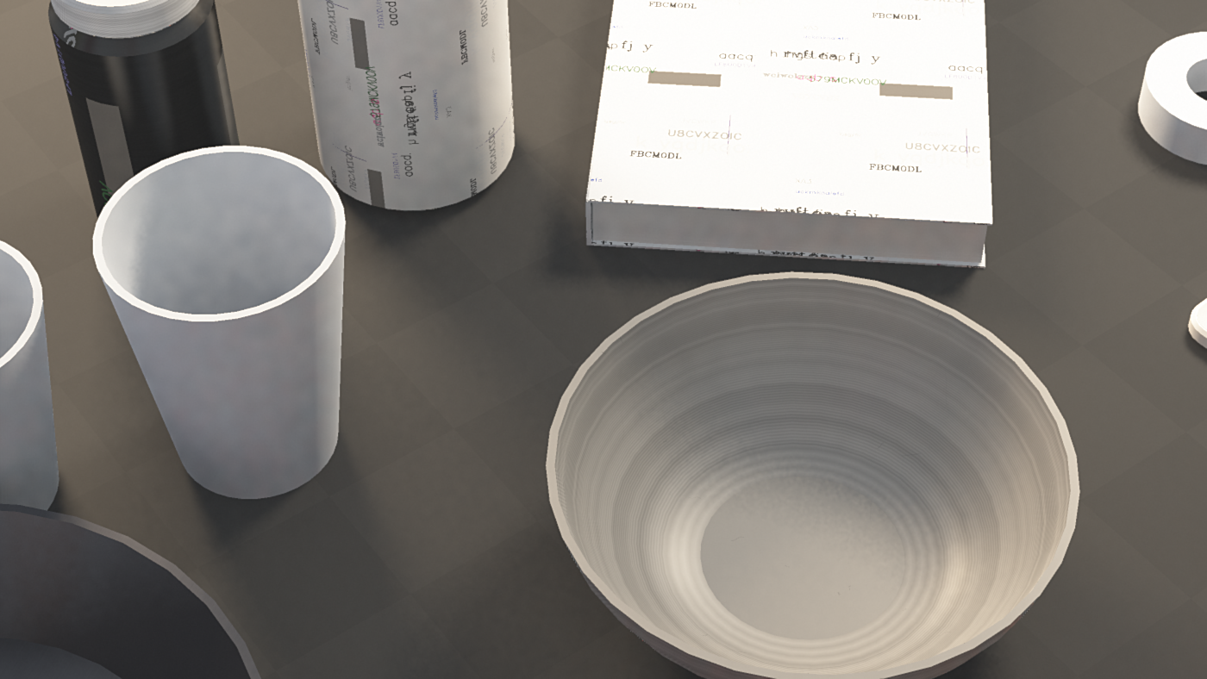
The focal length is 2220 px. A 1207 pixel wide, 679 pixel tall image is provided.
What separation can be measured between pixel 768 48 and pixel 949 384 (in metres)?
0.208

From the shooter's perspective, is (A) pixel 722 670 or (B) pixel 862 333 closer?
(A) pixel 722 670

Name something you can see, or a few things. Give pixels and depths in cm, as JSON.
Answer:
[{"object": "cup", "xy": [223, 258], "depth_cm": 81.5}]

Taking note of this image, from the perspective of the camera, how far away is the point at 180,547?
2.634 ft

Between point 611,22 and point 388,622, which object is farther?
point 611,22

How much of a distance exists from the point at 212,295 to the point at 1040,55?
391 mm

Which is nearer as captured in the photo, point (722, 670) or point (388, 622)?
point (722, 670)

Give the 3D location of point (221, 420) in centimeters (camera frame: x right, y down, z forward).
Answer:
(-13.4, 2.8, 77.6)

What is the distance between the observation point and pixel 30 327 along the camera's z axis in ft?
2.456

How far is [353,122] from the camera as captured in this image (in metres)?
0.885

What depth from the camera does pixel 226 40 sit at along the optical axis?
997mm

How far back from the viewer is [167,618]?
743mm

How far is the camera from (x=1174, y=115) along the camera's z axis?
929 mm

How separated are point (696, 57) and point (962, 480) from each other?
24.3 centimetres

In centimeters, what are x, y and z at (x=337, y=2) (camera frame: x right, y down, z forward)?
(-10.1, -12.8, 84.1)

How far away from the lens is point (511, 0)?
39.97 inches

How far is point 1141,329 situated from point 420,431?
0.285 meters

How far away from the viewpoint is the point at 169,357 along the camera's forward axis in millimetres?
751
